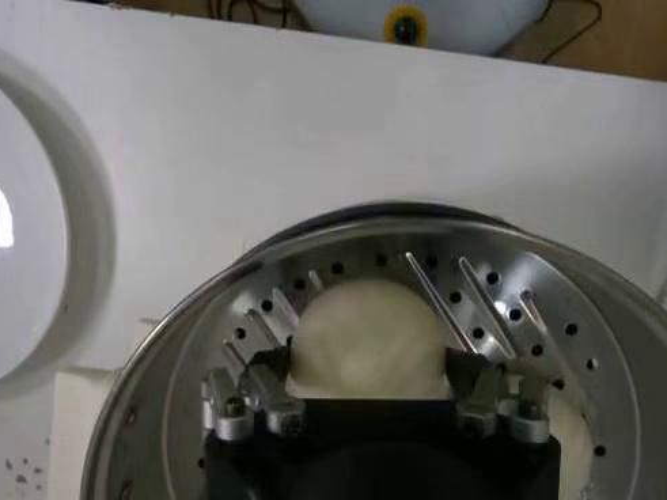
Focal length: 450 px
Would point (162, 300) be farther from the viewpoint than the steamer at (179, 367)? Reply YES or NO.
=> YES
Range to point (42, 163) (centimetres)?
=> 37.7 cm
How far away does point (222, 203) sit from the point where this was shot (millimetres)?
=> 396 mm
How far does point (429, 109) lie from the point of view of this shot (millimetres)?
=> 375 mm
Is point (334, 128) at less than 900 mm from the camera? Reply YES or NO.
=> YES
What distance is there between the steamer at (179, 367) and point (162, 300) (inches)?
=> 6.6 in
